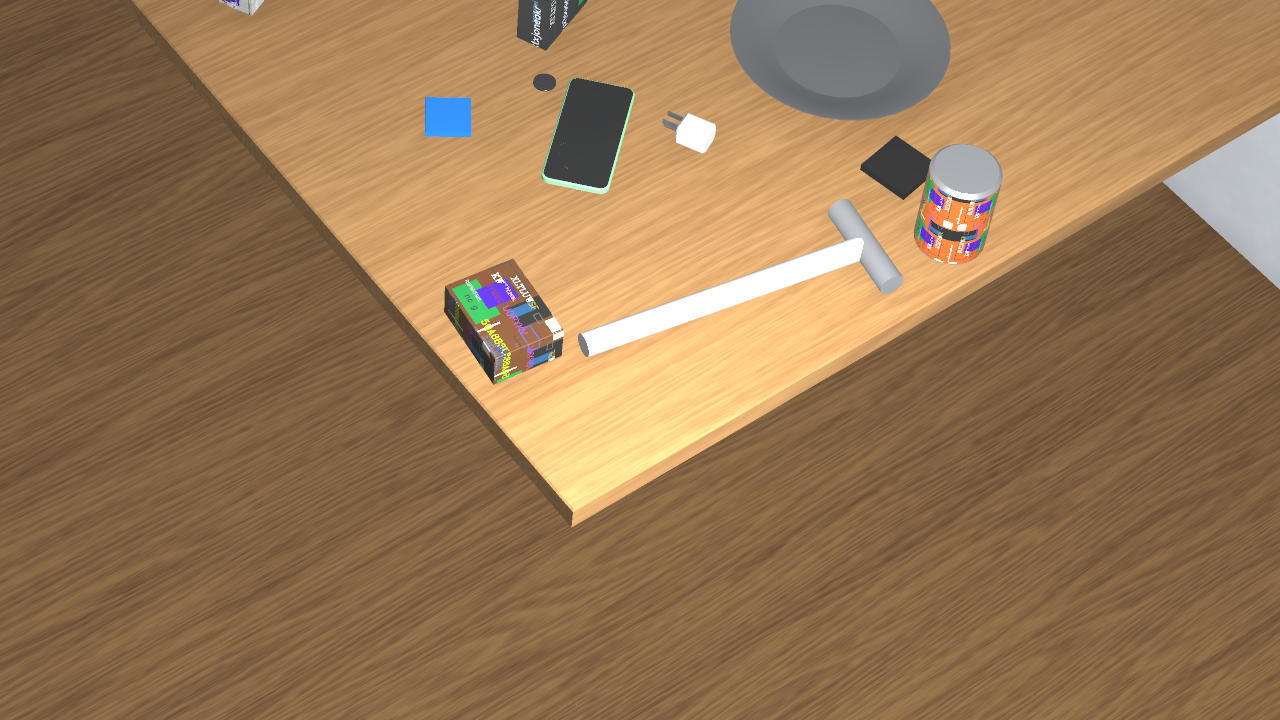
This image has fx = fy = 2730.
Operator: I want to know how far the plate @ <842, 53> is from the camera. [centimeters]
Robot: 296 cm
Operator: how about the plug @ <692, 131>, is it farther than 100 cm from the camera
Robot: yes
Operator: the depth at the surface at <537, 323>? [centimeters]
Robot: 265 cm
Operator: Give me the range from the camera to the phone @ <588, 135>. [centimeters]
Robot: 285 cm
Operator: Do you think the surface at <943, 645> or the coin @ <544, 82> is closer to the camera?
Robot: the coin @ <544, 82>
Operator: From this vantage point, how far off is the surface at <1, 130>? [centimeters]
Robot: 401 cm
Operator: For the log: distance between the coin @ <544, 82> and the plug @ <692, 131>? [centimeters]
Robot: 18 cm
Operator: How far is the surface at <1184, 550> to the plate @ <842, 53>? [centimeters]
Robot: 109 cm
